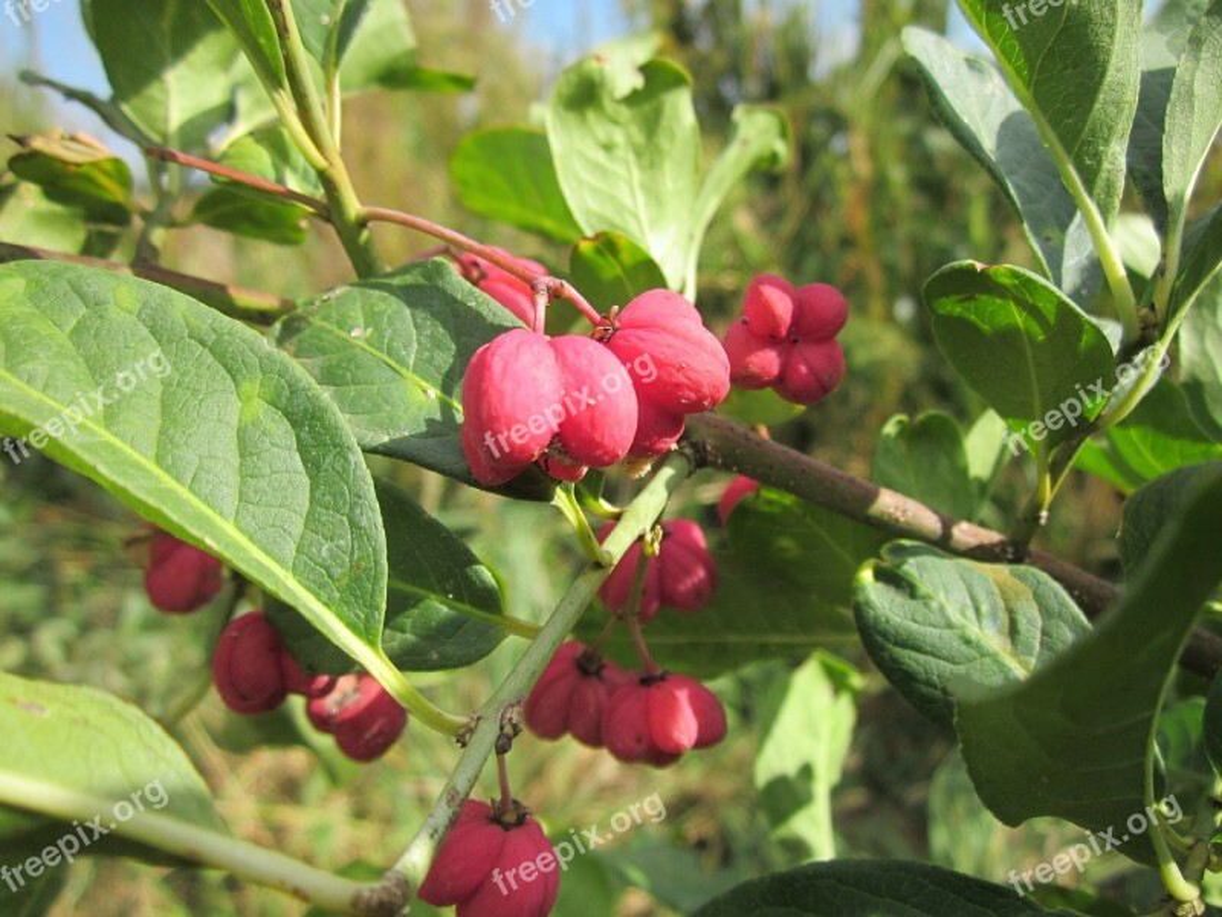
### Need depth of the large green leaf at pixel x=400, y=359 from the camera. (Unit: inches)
5.0

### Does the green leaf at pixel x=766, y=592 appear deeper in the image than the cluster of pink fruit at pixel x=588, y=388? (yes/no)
yes

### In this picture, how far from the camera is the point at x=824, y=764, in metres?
0.195

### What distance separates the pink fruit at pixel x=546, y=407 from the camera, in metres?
0.112

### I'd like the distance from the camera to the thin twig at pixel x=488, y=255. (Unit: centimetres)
12.8

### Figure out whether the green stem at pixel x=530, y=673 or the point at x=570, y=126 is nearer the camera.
green stem at pixel x=530, y=673

